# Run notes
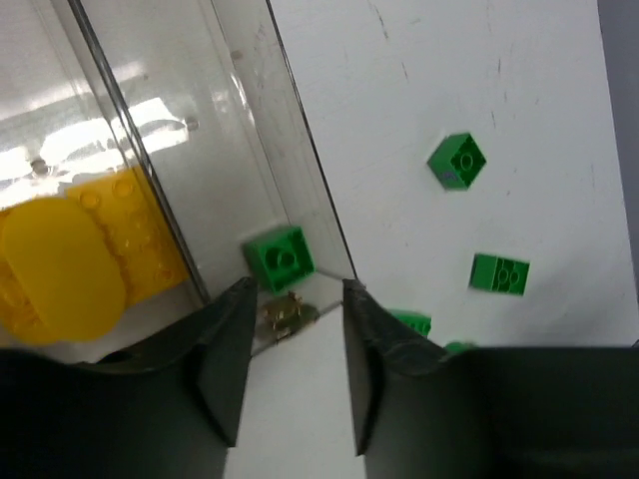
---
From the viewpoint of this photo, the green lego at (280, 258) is 0.23 m away.
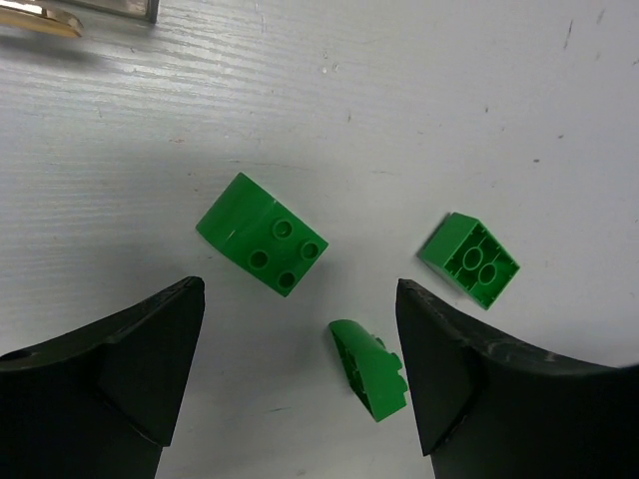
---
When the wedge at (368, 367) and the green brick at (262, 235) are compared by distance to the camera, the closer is the green brick.
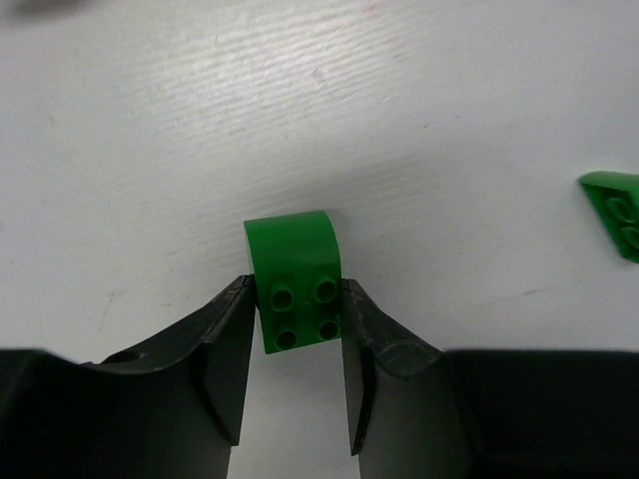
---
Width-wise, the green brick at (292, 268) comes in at 0.03 m.
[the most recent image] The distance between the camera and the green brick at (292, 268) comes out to 0.14 m.
